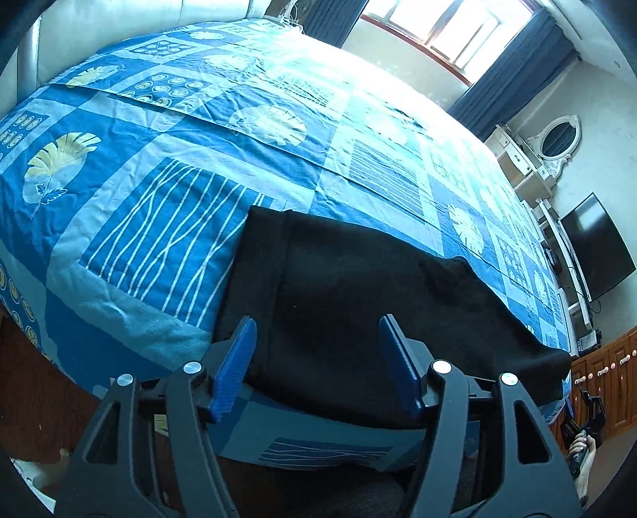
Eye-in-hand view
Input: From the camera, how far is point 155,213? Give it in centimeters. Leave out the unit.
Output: 19.0
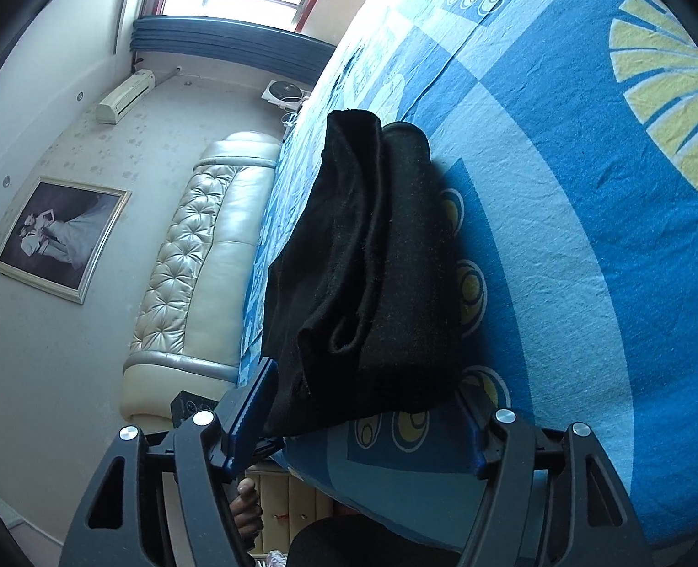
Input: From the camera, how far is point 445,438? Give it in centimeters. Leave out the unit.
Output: 10.5
